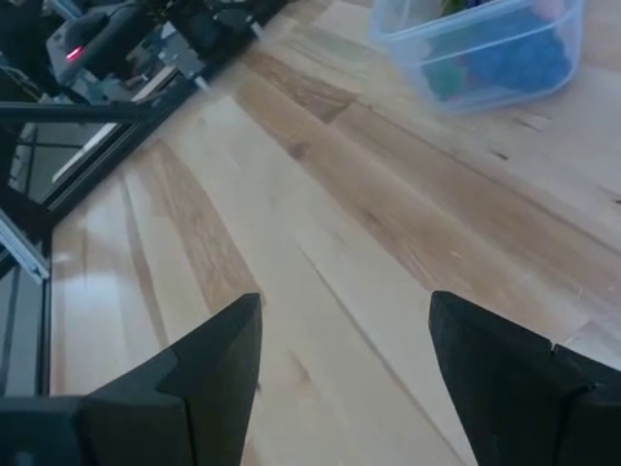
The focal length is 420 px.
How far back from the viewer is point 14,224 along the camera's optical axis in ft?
1.890

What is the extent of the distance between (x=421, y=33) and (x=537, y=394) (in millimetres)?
222

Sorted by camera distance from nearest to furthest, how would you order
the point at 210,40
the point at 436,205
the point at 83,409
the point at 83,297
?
1. the point at 83,409
2. the point at 436,205
3. the point at 83,297
4. the point at 210,40

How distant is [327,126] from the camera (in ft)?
1.258

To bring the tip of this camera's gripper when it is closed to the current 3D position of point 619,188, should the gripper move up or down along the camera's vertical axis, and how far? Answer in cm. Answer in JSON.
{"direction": "up", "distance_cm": 4.2}

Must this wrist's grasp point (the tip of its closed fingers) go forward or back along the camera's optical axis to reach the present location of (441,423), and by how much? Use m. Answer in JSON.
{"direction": "forward", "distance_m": 0.095}

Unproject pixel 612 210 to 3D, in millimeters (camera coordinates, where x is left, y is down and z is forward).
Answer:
(-154, -12, 214)

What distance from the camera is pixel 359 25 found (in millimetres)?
451

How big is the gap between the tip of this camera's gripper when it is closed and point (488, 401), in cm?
4.1

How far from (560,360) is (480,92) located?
255mm

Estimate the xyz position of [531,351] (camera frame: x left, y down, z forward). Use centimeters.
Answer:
(-3.8, 2.0, 7.2)

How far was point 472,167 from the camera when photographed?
27.5 cm

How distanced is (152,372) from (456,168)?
0.844 ft

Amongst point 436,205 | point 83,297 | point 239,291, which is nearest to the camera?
point 436,205

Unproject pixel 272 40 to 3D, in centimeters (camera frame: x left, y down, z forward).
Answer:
(5.0, -25.1, 54.9)

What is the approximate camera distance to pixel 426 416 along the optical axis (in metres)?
0.209

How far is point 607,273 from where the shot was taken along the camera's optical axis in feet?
0.658

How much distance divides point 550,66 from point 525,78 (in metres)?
0.015

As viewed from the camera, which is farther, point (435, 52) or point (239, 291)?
point (239, 291)

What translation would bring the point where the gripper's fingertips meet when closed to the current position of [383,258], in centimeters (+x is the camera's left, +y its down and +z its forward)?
(-3.7, -0.3, 16.5)

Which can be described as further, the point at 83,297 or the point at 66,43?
the point at 66,43

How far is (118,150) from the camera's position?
59.8 cm

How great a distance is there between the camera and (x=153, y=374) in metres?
0.064

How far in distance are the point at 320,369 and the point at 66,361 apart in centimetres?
29.1

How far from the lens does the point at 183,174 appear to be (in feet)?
1.585

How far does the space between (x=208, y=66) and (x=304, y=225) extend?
14.05 inches

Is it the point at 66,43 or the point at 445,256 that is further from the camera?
the point at 66,43
